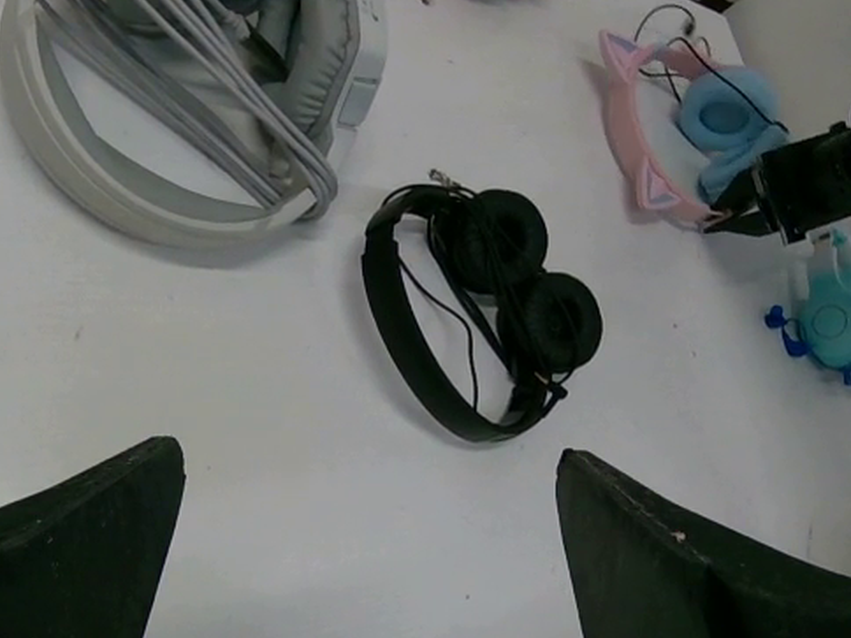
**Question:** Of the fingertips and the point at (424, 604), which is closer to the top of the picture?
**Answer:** the fingertips

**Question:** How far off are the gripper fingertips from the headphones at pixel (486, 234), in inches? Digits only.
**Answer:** 12.2

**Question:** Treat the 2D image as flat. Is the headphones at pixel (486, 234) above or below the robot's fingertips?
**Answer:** above

